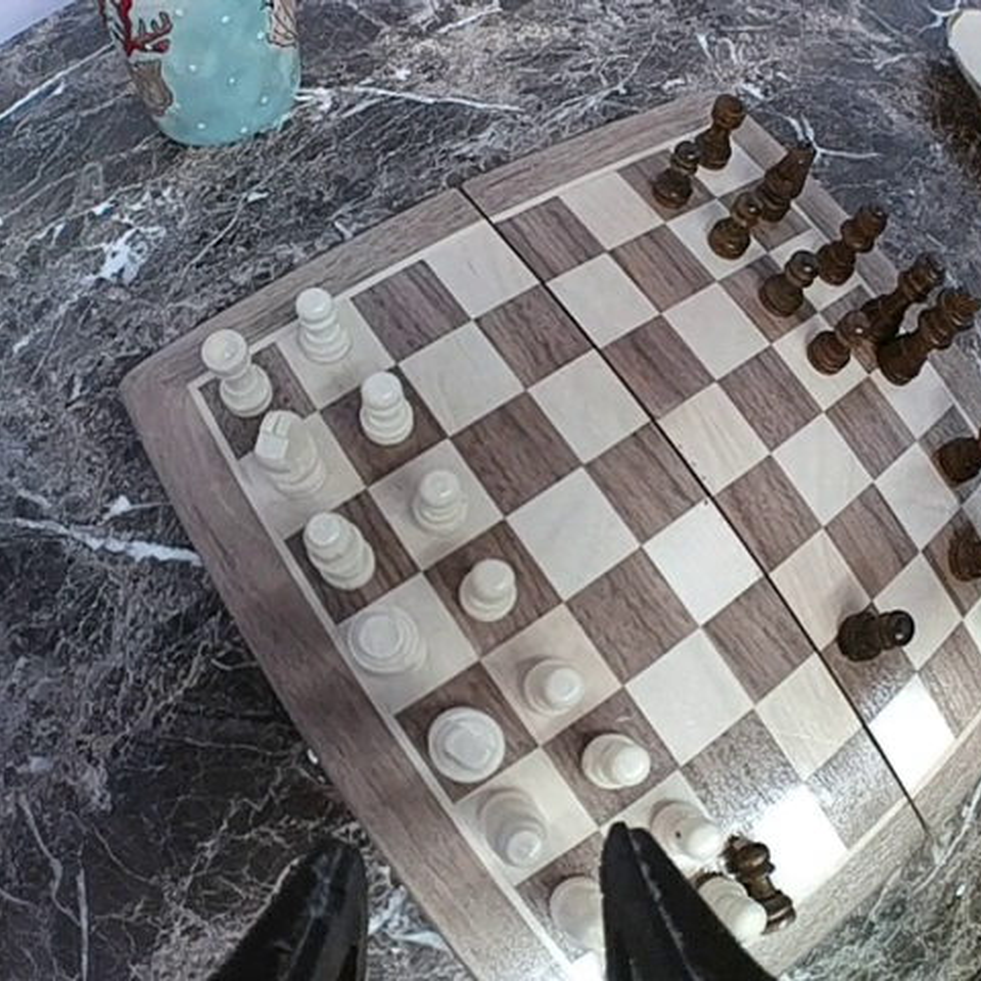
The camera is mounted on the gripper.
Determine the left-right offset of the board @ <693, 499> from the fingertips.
Lining my fingers up with the board takes a sideways move of 67 mm to the right.
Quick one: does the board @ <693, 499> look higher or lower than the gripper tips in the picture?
In the picture, the board @ <693, 499> appears higher than the gripper tips.
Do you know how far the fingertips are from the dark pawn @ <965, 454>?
The distance from the fingertips to the dark pawn @ <965, 454> is 224 mm.
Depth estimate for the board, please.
The range from the camera to the board is 213 mm.
